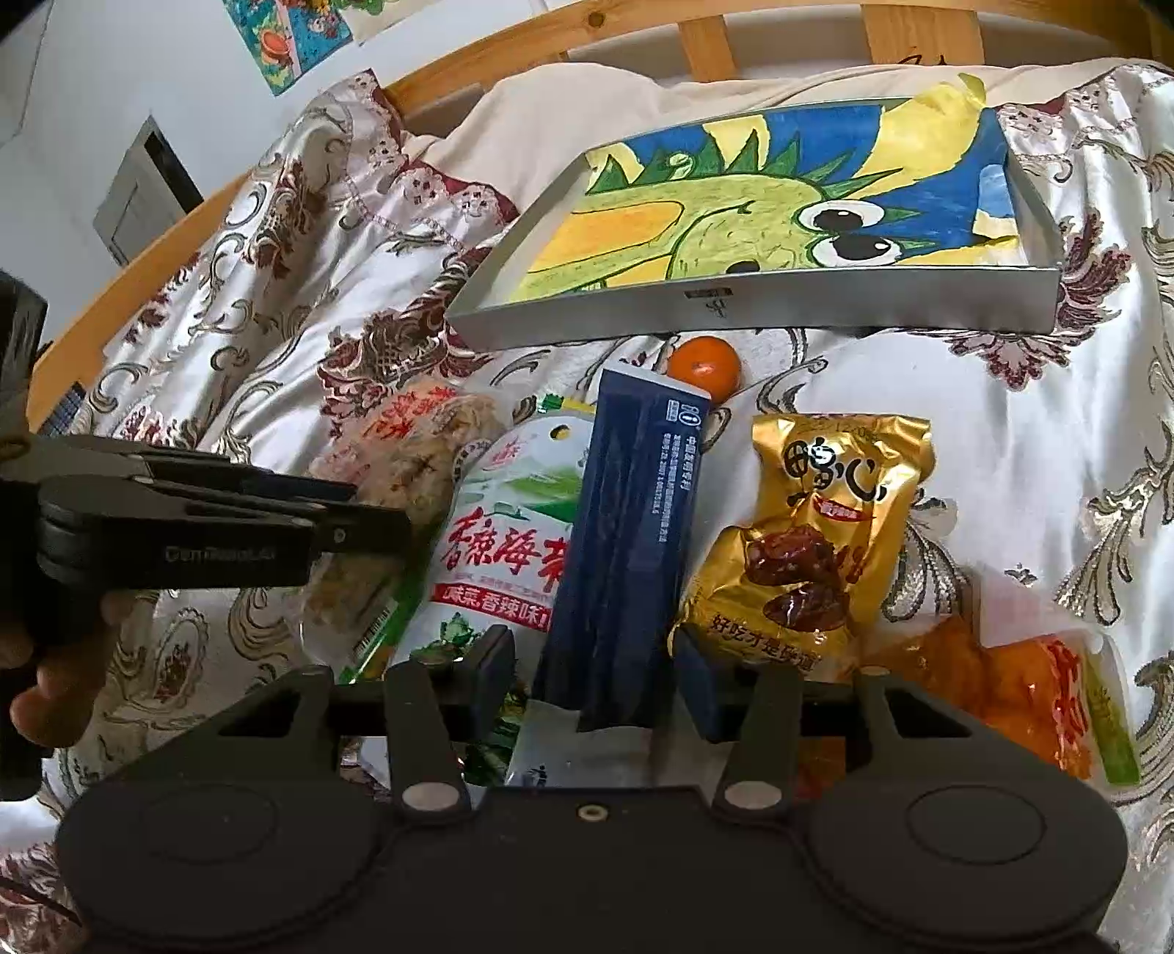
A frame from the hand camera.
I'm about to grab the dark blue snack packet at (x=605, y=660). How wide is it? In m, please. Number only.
0.037
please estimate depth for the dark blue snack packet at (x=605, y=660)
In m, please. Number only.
0.161
